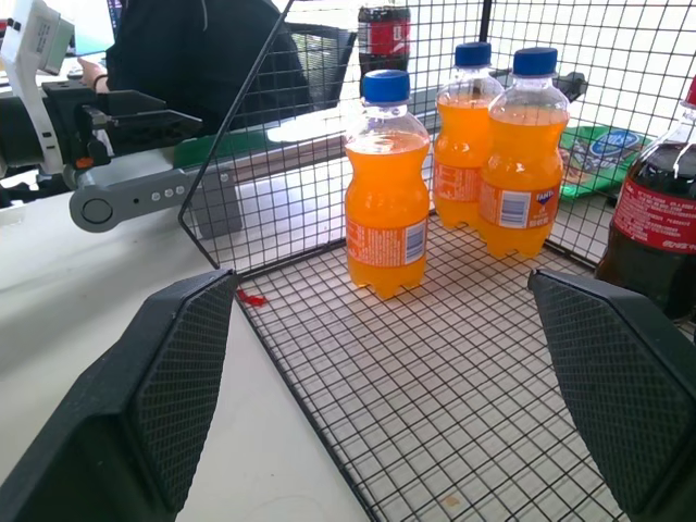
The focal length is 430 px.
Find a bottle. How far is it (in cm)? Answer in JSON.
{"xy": [387, 198], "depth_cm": 28.8}
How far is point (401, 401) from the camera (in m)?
0.254
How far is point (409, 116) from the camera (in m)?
0.279
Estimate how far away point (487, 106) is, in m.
0.349
